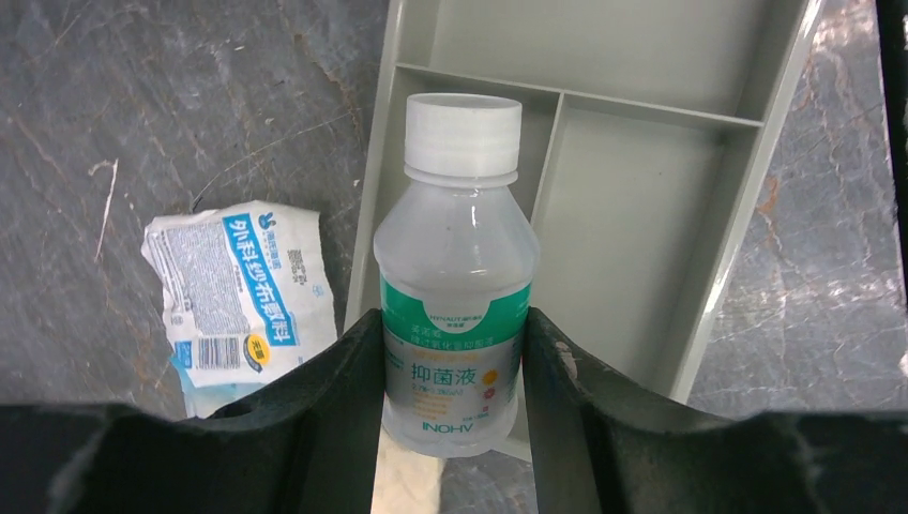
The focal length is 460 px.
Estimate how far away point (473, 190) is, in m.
0.114
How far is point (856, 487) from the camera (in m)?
0.030
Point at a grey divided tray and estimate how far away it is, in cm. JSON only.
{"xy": [651, 80], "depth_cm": 18.6}
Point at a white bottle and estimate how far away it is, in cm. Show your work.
Position in the image: (455, 238)
Edge pixels: (381, 275), (532, 275)
Size in the image = 532 - 381 = 151 px
Physical size: about 4.0 cm
Distance = focal length * physical size / size in the image = 460 * 4.0 / 151 = 12.2 cm
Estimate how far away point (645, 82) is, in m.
0.187
